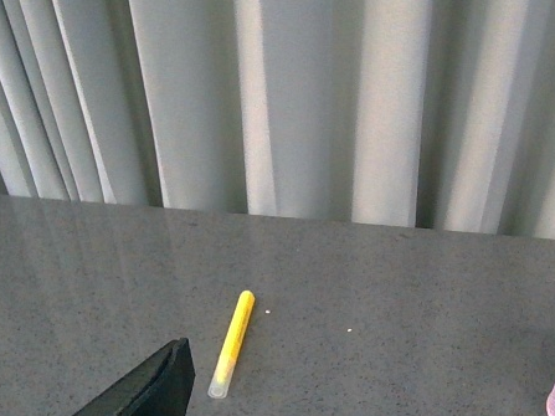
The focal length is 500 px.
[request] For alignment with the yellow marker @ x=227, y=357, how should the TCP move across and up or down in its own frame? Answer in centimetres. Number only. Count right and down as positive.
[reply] -10.8, 22.3
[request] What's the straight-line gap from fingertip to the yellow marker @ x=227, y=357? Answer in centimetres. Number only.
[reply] 35.4
